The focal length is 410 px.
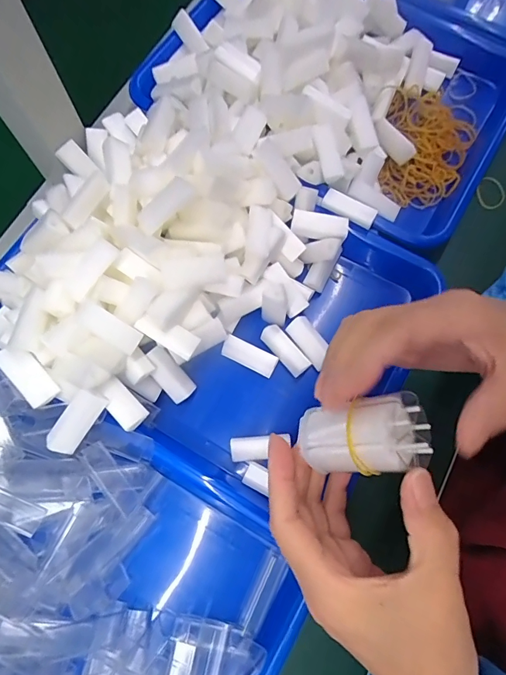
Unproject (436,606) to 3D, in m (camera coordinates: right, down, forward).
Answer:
(0.085, 0.124, 0.181)

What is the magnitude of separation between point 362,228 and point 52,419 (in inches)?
11.40

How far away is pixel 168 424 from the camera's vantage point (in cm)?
31.7

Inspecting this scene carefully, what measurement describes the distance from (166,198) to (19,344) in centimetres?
14.4

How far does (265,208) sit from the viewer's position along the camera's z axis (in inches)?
12.84

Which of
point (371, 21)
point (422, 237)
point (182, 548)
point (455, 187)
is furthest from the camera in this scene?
point (371, 21)

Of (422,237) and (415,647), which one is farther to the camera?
(422,237)

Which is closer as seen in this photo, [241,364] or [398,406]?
[398,406]

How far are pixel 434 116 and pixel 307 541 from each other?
0.407 metres

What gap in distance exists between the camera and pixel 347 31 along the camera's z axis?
1.283 feet

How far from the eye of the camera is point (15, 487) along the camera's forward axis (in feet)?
0.887

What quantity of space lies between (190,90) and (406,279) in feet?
0.828

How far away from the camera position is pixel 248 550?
11.53 inches

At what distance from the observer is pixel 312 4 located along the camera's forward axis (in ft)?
1.273

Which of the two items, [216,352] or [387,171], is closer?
[216,352]

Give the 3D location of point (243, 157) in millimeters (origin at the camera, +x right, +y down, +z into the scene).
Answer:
(-8, -140, 324)

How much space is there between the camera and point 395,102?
415 millimetres

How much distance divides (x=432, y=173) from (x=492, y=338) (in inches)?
9.48

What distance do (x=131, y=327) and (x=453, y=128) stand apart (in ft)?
1.201

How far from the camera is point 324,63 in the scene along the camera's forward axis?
0.366m

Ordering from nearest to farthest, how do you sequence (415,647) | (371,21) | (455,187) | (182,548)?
(415,647)
(182,548)
(455,187)
(371,21)

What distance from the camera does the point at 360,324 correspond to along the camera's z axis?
22.0cm

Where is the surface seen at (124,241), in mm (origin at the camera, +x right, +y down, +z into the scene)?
(-95, -70, 303)
